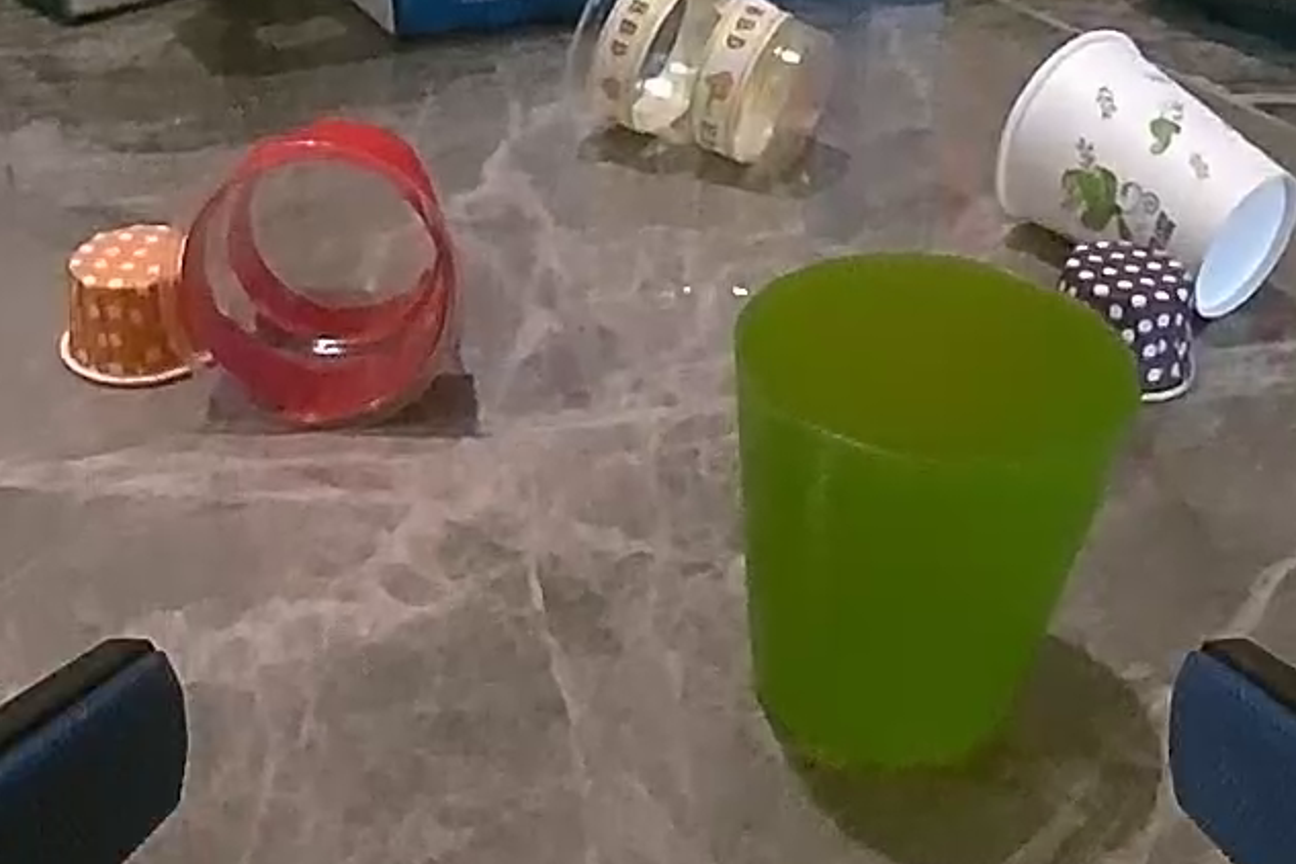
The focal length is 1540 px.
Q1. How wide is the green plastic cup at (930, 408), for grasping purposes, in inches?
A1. Roughly 2.4 in

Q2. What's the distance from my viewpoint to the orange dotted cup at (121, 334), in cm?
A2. Roughly 38.1 cm

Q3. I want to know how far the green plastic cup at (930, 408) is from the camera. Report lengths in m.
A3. Roughly 0.282 m

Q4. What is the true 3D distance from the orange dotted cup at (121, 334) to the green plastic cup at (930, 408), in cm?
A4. Roughly 21.6 cm

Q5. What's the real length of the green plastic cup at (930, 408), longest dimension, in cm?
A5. Roughly 9.8 cm

